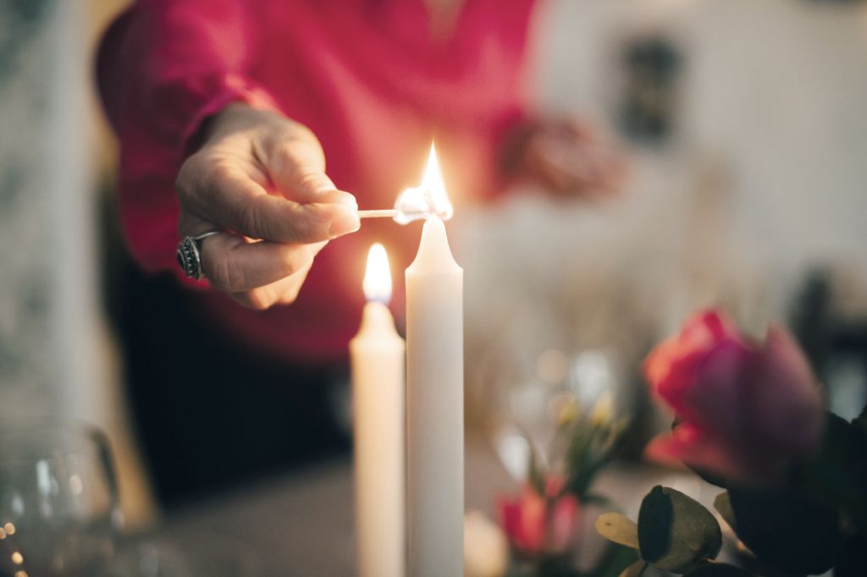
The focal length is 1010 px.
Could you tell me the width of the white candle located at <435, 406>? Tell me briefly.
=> That'd be about 2.1 cm.
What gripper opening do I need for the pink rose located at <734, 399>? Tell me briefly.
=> I'd say 6.3 cm.
